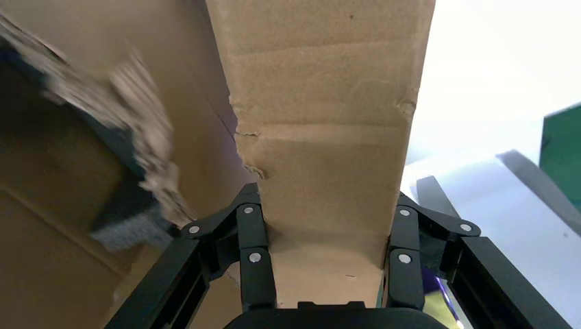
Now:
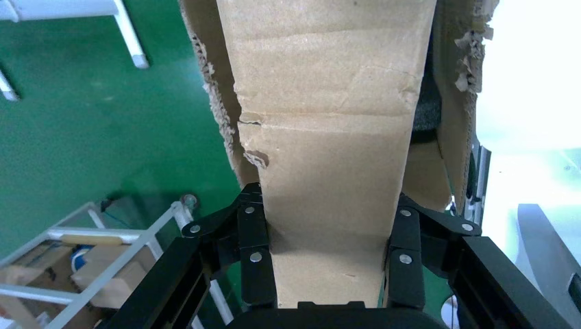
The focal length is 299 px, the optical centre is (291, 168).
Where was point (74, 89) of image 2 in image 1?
out of view
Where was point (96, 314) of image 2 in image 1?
out of view
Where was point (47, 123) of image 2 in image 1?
out of view
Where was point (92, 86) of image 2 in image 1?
out of view
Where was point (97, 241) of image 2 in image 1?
out of view
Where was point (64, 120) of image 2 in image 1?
out of view
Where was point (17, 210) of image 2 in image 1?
out of view
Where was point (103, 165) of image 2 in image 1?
out of view
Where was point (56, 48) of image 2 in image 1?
out of view
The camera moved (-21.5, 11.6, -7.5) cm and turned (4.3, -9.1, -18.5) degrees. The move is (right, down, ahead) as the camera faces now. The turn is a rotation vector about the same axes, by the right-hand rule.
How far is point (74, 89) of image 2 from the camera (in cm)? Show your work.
In image 1: out of view, so can't triangulate
Estimated depth ≈ 156.0 cm
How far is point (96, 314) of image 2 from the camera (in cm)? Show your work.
In image 1: out of view, so can't triangulate
Estimated depth ≈ 142.3 cm
